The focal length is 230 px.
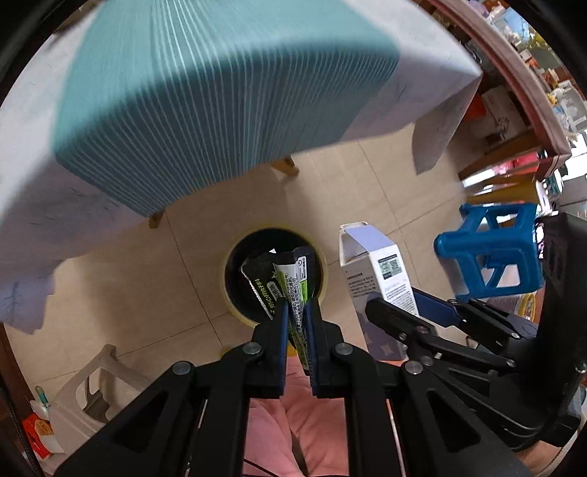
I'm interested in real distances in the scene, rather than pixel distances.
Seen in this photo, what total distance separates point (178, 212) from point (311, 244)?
45.6 cm

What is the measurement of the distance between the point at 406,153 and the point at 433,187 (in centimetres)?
20.3

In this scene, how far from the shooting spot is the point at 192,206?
2.216 ft

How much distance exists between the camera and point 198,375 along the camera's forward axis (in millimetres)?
67

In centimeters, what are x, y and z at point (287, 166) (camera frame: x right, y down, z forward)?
(-1.5, -23.1, 60.8)

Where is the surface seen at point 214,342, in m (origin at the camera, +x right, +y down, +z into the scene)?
(-0.256, 0.309, 0.663)

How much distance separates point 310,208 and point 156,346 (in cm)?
71.8

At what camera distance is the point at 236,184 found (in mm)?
706

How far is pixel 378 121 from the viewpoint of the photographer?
0.702ft

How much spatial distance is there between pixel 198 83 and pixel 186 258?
2.151 feet

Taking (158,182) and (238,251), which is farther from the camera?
(238,251)

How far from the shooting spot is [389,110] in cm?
19.4

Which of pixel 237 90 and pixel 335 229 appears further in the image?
pixel 335 229

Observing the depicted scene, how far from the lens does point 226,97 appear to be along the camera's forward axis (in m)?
0.105

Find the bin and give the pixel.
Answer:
(237, 288)

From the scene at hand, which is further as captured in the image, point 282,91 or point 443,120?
point 443,120

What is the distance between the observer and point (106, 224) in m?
0.150

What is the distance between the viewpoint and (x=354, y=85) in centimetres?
13.7

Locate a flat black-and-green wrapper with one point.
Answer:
(292, 283)
